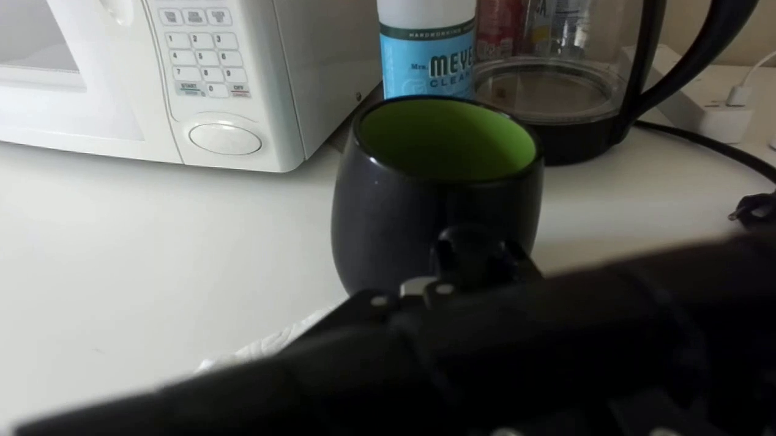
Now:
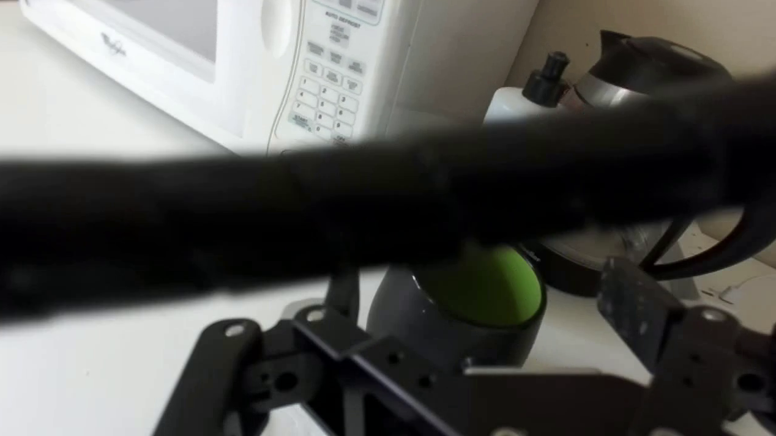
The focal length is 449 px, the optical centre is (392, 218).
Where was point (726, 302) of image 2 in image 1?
[735, 107]
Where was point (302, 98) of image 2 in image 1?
[178, 59]
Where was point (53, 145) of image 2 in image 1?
out of view
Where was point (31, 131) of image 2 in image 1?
out of view
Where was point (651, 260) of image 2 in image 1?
[634, 92]
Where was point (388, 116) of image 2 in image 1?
[280, 41]
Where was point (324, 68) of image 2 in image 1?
[181, 11]
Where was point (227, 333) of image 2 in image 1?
on the gripper
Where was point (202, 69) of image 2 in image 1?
[68, 84]
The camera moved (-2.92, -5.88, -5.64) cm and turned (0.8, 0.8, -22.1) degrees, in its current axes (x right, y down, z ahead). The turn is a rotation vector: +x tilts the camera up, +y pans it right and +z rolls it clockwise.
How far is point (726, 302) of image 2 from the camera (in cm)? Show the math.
Match in image 1: (735, 107)
Lens distortion: small
Without the rotation = (735, 107) rotated by (-0.8, -0.8, 22.1) degrees = (740, 249)
Shift in y = 249 − 302 = -53 px
Pixels from centre = 249 − 218 = 31 px
Depth = (focal length × move down − pixels from centre × move ahead) ÷ shift = (449 × (-5.88) − 31 × (-5.64)) ÷ (-53) = (-2640.12 − (-174.84)) ÷ (-53) = -2465.28 ÷ (-53) = 46.5 cm
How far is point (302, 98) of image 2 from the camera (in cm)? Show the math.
Match in image 1: (178, 59)
Lens distortion: small
Without the rotation = (178, 59) rotated by (-0.8, -0.8, 22.1) degrees = (246, -5)
Shift in y = -5 − 98 = -103 px
Pixels from centre = -5 − 218 = -223 px
Depth = (focal length × move down − pixels from centre × move ahead) ÷ shift = (449 × (-5.88) − (-223) × (-5.64)) ÷ (-103) = (-2640.12 − 1257.72) ÷ (-103) = -3897.84 ÷ (-103) = 37.8 cm
